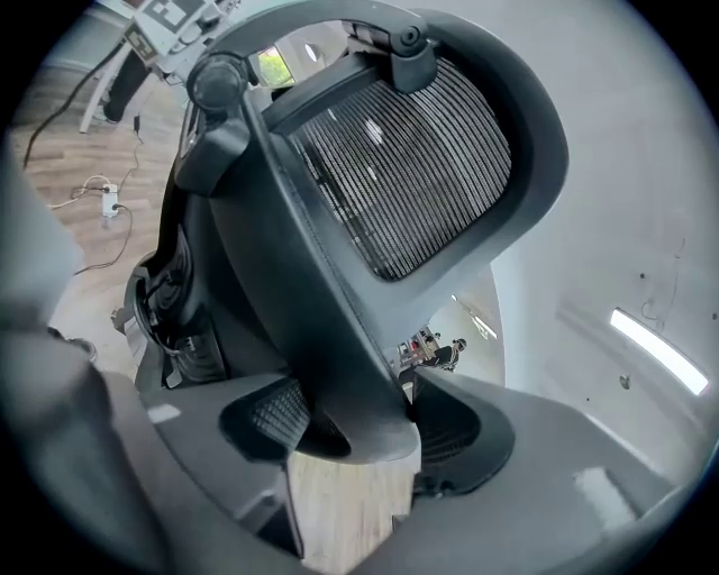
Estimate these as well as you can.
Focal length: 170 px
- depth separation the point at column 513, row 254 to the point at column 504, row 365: 2 feet
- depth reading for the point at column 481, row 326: 13 feet
